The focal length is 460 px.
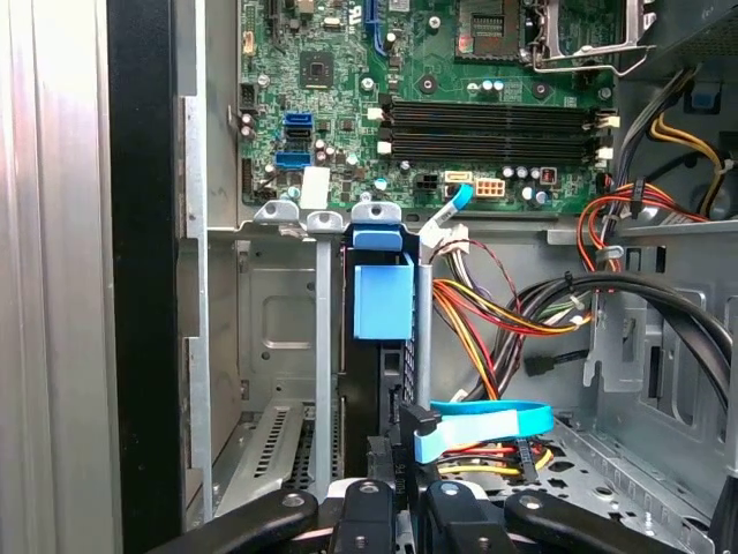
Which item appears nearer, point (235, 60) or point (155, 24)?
point (155, 24)

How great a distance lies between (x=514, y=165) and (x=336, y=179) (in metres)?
0.118

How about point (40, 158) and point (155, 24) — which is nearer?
point (155, 24)

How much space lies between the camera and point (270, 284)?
31.4 centimetres

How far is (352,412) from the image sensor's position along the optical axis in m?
0.168

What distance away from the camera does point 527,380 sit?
1.084ft

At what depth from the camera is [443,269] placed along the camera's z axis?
0.312 meters

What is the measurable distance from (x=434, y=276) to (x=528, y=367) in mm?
97

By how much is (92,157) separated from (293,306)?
0.552 ft

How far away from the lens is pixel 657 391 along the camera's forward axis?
324 mm

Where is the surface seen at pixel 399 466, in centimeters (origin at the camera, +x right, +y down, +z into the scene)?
(1.0, 5.8, 14.2)

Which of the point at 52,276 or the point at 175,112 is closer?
the point at 175,112

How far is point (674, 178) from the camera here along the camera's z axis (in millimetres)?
320

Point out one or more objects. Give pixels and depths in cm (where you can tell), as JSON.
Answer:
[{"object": "flat light-blue data cable", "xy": [484, 423]}, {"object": "disk", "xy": [383, 302], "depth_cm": 16.2}]

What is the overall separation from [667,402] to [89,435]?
1.334 feet

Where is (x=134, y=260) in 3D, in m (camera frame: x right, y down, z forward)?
(-0.072, -0.007, 0.139)

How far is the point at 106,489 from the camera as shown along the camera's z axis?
32.2 centimetres

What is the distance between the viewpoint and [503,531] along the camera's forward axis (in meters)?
0.093
